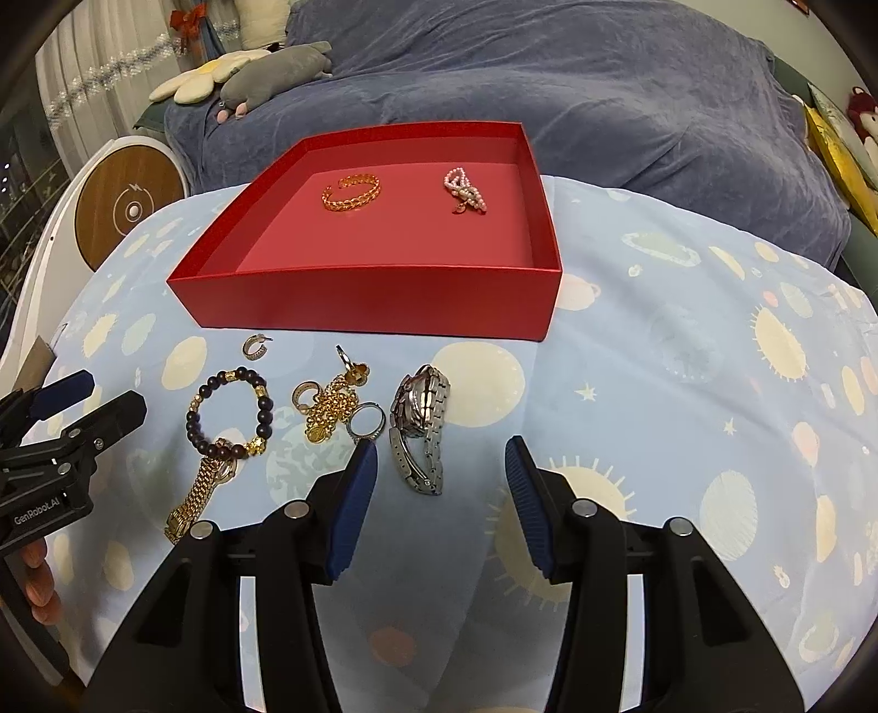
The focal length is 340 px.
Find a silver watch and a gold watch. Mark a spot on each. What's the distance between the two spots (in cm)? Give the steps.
Silver watch: at (420, 428), depth ~ 14.5 cm
Gold watch: at (198, 494), depth ~ 13.5 cm
Gap across the image ~ 12.8 cm
Depth gap = 14.5 - 13.5 = 1.0 cm
Total distance = sqrt(gap across the image**2 + depth gap**2) = sqrt(12.8**2 + 1.0**2) = 12.8 cm
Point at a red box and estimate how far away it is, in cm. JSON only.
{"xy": [373, 299], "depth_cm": 16.5}
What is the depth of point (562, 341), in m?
0.18
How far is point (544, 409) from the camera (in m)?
0.16
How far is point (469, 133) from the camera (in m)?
0.29
